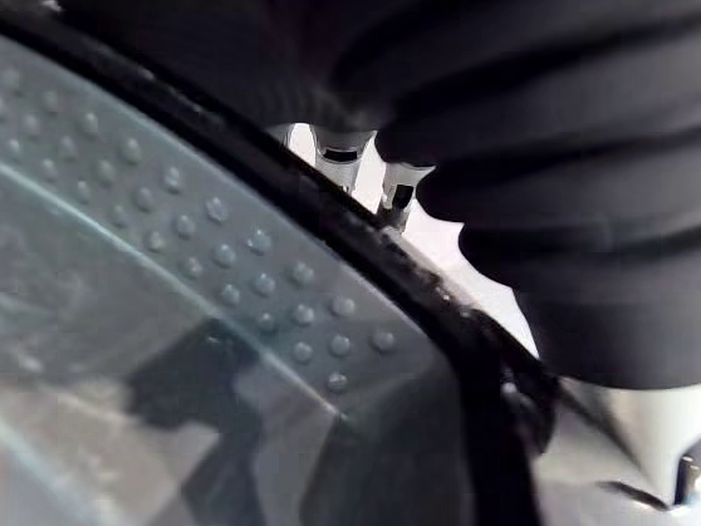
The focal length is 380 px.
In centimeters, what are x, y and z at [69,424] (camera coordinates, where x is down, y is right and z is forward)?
(3.2, -5.6, 7.3)

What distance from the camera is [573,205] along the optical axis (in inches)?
3.41

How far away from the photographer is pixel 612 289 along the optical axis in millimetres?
92

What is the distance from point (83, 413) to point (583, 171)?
116mm

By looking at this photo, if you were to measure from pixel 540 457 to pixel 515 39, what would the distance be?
7.9cm

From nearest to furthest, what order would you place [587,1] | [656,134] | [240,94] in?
[587,1] → [656,134] → [240,94]

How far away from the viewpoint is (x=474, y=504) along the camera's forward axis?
6.2 centimetres

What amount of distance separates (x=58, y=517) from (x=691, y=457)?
0.215m

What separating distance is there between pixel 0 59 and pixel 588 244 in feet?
0.465

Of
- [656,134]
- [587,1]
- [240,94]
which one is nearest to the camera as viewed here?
[587,1]

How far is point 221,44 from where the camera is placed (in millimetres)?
150

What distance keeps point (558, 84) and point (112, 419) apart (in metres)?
0.103

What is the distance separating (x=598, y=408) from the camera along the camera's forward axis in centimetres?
8.8

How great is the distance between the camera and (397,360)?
85 mm

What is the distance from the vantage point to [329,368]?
3.49 inches

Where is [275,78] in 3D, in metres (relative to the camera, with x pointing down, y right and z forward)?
(-0.051, -0.021, 0.109)

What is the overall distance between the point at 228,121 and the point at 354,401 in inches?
2.70

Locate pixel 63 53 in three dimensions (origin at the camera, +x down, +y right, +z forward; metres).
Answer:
(-0.045, -0.061, 0.083)

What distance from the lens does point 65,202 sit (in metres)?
0.095

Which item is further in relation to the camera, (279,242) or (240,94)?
(240,94)

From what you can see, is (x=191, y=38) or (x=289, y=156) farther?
(x=191, y=38)

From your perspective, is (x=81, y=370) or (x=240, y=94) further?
(x=240, y=94)

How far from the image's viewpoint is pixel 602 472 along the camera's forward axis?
107 millimetres
